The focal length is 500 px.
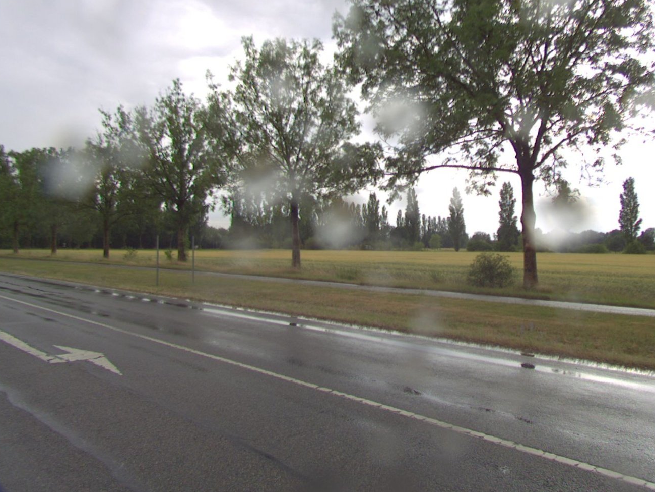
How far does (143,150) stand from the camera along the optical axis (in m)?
38.8

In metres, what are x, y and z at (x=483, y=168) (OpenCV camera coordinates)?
(5.83, -2.80, 18.18)

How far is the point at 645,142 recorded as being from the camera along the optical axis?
744 inches

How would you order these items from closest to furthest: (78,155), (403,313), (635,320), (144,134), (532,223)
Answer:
(635,320)
(403,313)
(532,223)
(144,134)
(78,155)

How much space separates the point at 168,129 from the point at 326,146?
1929 centimetres

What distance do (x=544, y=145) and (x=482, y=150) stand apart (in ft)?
8.34

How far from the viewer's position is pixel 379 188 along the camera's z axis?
21.9 metres

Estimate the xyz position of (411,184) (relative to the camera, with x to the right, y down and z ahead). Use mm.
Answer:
(3493, -2453, 20489)

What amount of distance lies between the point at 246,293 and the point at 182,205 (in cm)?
2146

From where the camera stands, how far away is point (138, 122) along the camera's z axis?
1391 inches

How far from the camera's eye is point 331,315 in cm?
1075

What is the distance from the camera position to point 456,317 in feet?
36.7

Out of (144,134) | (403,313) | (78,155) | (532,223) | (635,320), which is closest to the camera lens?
(635,320)

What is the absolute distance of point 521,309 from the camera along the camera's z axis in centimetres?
1211

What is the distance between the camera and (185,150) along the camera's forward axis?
36.3m

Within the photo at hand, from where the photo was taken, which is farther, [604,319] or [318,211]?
[318,211]

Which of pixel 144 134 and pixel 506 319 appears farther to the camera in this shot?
pixel 144 134

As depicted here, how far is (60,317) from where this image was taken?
1085 cm

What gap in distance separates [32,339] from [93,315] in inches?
126

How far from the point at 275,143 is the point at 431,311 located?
59.5ft

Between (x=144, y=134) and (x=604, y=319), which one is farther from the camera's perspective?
(x=144, y=134)

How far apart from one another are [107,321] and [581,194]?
1809cm

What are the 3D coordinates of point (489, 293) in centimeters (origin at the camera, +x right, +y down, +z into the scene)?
(564, 162, 1701)
